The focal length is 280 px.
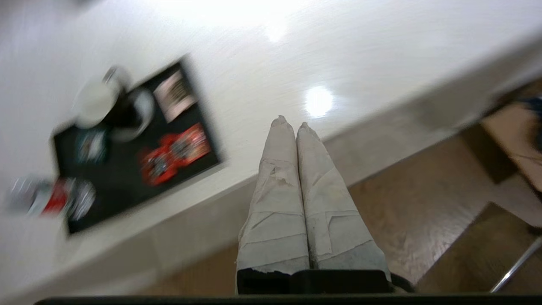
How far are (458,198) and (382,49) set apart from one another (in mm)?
989

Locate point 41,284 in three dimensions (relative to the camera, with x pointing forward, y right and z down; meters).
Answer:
(0.543, -0.458, 0.262)

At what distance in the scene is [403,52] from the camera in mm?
457

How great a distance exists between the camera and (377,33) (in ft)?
1.56

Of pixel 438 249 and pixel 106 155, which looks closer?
pixel 106 155

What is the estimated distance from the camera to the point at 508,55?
0.42 m

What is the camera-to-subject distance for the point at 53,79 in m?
0.66

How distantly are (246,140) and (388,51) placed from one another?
28.6 centimetres

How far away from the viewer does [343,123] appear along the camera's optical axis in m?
0.46

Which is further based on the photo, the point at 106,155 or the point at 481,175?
the point at 481,175

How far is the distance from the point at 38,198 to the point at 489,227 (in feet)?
4.83

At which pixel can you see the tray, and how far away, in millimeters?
[198,123], 528 millimeters

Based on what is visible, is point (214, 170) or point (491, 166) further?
point (491, 166)

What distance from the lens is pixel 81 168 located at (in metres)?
0.58

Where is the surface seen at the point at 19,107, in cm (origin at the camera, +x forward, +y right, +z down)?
(66.7, -61.3, -11.0)

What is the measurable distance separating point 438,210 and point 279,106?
1.04 meters

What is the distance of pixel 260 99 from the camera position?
505mm

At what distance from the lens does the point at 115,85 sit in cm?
47.3
